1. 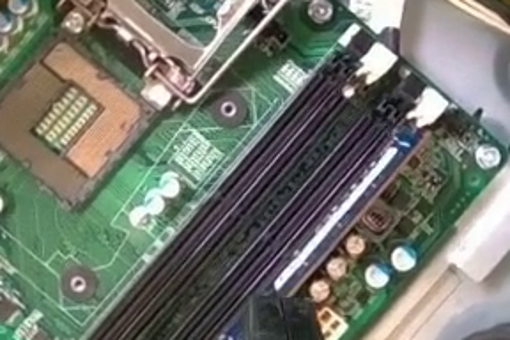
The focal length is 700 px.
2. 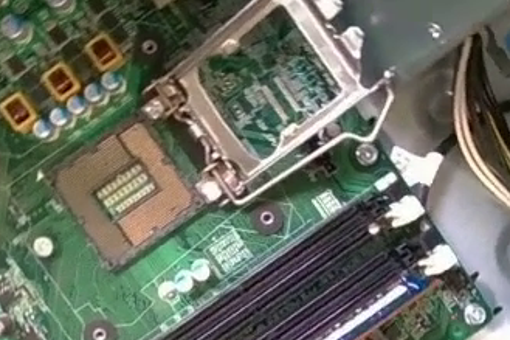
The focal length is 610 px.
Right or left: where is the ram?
right

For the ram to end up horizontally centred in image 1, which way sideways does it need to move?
left

